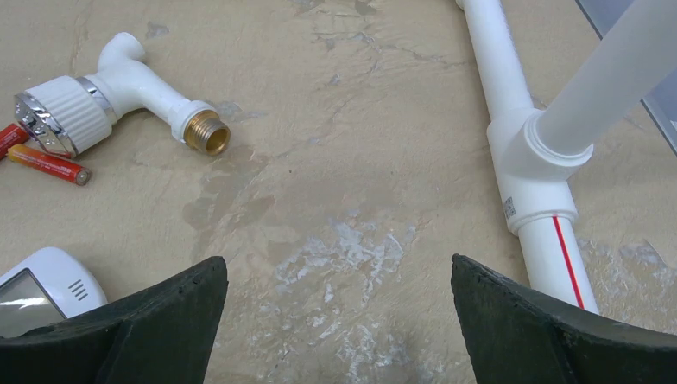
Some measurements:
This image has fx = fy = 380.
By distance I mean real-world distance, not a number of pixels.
Going straight from point [455, 35] to point [344, 295] covers 21.3 centimetres.
Measured from the camera, point [584, 291] is 16.4 centimetres away.
The image puts point [148, 51] at a depth of 25.9 centimetres.
The estimated depth of point [455, 35] from the camera is 28.3 centimetres.
